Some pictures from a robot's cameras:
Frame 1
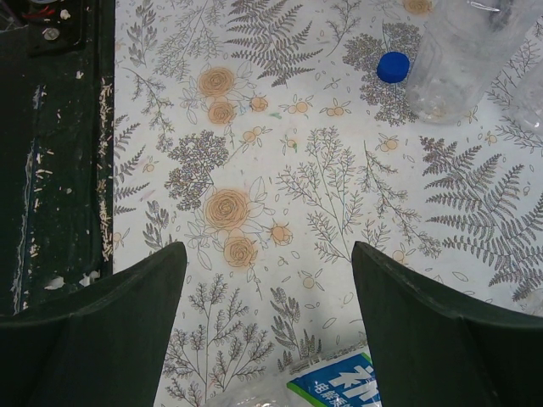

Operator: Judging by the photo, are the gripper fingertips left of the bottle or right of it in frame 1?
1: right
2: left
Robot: 2
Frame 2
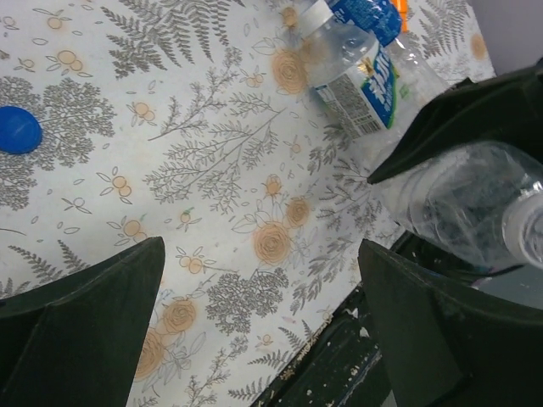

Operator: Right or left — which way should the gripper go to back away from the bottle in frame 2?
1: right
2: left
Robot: 2
